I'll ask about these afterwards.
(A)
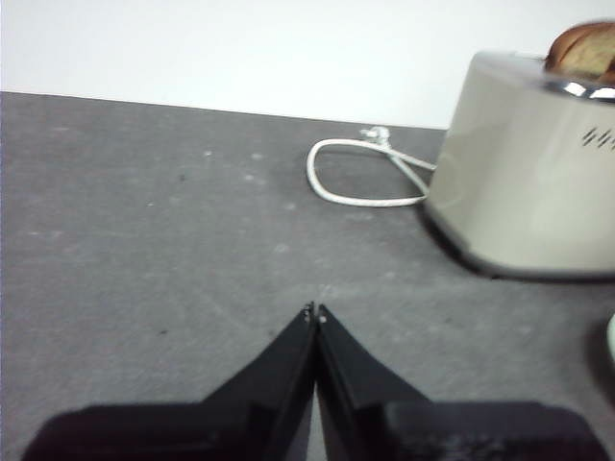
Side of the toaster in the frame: right.
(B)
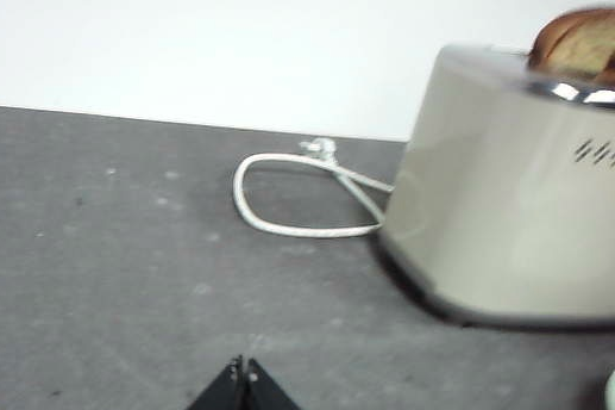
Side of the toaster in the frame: right.
